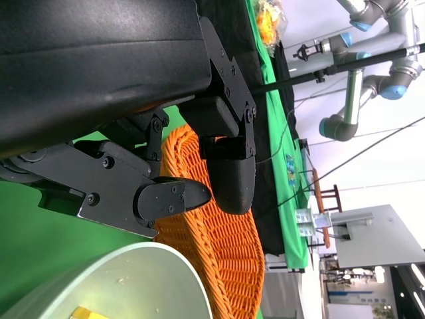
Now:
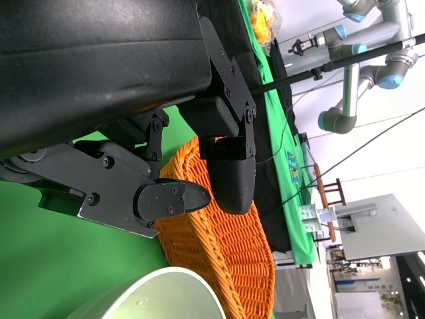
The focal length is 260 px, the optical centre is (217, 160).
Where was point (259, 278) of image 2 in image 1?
[248, 274]
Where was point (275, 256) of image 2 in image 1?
[268, 259]
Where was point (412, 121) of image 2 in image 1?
[413, 133]
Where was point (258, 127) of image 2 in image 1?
[258, 127]
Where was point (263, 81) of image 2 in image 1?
[266, 81]
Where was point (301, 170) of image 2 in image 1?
[299, 174]
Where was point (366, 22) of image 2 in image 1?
[372, 32]
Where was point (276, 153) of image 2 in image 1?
[275, 154]
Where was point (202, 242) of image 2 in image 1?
[190, 227]
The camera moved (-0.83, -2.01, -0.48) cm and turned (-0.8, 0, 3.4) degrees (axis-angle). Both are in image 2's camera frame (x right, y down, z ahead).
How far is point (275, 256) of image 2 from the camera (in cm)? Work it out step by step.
In image 1: (268, 259)
Lens distortion: small
Corrected for the turn = (268, 259) rotated by (0.8, 0, -3.4) degrees = (273, 252)
Parallax in y = 252 - 256 = -4 px, too small to triangulate
Depth by eye ≈ 101.3 cm
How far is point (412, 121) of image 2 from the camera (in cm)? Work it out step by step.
In image 1: (413, 133)
Lens distortion: small
Corrected for the turn = (413, 133) rotated by (0.8, 0, -3.4) degrees = (411, 118)
Parallax in y = 118 - 121 = -3 px, too small to triangulate
Depth by eye ≈ 170.0 cm
